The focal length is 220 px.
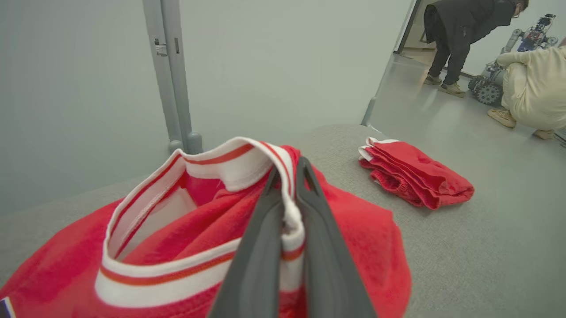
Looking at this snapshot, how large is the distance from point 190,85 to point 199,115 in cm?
9.0

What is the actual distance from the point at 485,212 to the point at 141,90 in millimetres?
716

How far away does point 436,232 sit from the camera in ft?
0.973

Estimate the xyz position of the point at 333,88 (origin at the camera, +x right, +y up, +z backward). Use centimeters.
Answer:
(21.3, 25.9, -88.4)

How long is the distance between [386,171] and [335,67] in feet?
1.941

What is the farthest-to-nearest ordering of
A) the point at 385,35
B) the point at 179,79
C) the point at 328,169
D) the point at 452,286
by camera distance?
the point at 385,35
the point at 179,79
the point at 328,169
the point at 452,286

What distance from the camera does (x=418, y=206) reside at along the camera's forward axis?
320 millimetres

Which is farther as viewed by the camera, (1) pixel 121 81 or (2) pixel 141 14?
(1) pixel 121 81

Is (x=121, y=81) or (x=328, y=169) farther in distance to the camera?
(x=121, y=81)

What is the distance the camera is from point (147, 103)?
1.621ft

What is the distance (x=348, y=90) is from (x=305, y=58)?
326 mm

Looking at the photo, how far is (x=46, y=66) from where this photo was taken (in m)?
0.357

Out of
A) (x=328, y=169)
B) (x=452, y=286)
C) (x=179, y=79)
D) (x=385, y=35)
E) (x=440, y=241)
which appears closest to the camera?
(x=452, y=286)

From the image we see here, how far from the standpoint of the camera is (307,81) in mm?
779

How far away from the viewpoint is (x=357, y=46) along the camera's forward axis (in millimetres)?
826

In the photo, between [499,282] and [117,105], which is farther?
[117,105]

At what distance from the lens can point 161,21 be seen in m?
0.432

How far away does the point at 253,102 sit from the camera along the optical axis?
2.256 feet

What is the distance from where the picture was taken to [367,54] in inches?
35.03

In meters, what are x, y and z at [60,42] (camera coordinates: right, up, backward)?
(-0.384, 0.190, -0.353)

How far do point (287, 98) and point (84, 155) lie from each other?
0.583 meters

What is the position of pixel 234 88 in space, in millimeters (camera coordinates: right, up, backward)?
(-135, 183, -621)

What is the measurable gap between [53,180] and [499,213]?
35.32 inches
